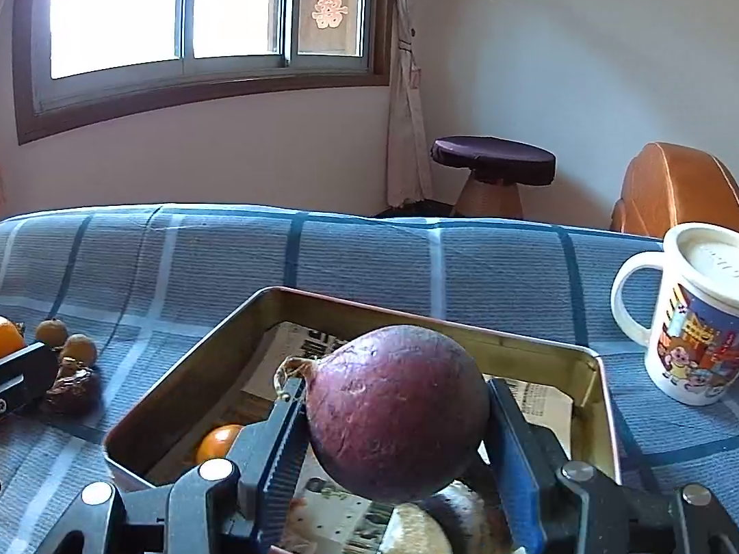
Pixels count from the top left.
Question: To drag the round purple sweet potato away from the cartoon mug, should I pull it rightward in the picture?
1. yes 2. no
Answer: 2.

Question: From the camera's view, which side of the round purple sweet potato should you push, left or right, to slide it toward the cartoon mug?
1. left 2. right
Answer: 1.

